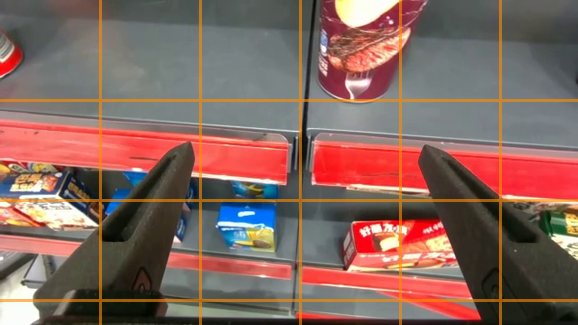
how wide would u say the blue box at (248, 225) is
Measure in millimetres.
97
